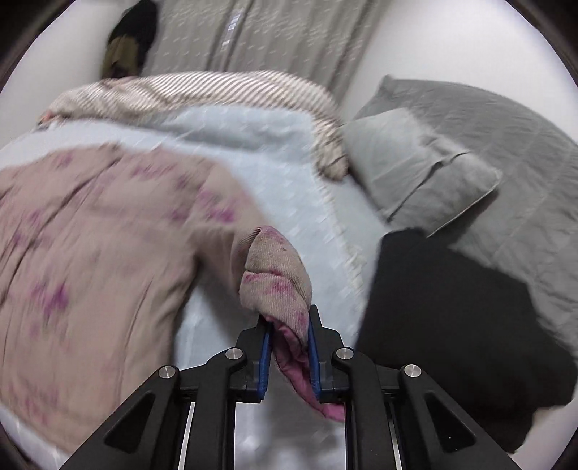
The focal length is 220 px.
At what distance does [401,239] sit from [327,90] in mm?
2098

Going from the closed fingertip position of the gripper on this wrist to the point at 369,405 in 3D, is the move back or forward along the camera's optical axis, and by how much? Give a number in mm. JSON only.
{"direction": "back", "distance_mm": 82}

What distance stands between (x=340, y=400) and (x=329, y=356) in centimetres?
1.6

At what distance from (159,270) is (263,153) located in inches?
21.55

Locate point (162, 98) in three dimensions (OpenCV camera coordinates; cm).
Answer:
(-46.8, -56.8, 56.6)

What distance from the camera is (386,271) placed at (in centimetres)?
35.2

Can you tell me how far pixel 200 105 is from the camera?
595 mm

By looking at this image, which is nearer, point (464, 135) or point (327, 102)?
point (464, 135)

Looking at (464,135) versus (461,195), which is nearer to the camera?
(461,195)

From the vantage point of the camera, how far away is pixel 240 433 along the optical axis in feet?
0.530

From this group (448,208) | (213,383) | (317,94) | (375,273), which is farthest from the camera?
(317,94)

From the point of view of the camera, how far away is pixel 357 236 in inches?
19.77

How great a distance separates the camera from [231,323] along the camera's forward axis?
0.260 m

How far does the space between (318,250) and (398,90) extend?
47.21 inches

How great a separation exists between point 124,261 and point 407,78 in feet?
4.870

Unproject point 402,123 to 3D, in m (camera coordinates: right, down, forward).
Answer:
(0.419, -0.492, 0.656)

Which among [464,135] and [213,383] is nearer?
[213,383]

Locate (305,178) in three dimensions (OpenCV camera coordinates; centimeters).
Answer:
(4.3, -21.8, 61.5)

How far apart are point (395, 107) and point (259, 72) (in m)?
0.716

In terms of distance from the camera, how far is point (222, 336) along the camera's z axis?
0.247 meters

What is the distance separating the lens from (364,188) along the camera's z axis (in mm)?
698

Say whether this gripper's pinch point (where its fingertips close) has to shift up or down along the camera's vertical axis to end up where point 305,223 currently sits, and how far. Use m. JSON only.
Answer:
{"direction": "up", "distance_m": 0.103}

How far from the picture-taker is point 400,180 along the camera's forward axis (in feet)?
1.787

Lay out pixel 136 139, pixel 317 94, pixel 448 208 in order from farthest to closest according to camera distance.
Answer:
pixel 317 94 > pixel 136 139 > pixel 448 208

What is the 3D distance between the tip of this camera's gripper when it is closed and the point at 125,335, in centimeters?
17.5

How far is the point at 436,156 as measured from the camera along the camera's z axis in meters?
0.470

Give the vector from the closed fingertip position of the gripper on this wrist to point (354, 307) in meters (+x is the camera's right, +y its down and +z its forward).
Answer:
(0.102, 0.047, 0.211)
